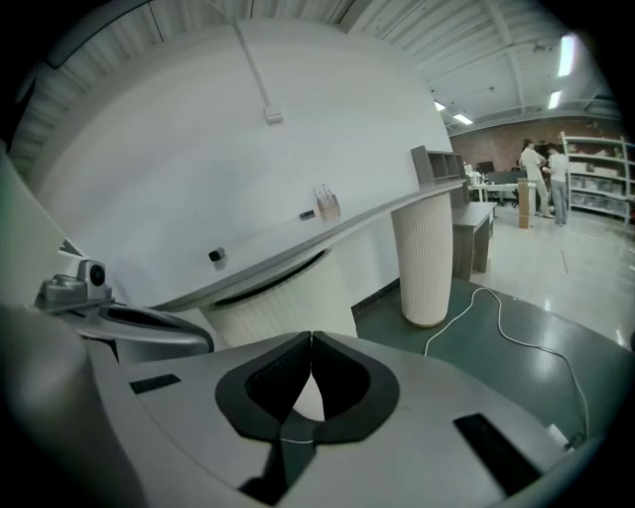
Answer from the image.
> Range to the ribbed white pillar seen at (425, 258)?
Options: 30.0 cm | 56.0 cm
56.0 cm
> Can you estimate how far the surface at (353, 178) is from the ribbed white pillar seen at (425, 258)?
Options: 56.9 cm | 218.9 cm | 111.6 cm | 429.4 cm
56.9 cm
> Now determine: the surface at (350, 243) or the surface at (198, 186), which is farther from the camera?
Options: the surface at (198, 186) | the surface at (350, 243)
the surface at (350, 243)
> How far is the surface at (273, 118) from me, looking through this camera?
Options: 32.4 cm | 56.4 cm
56.4 cm
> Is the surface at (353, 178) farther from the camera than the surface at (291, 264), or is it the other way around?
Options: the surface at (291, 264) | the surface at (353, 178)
the surface at (353, 178)
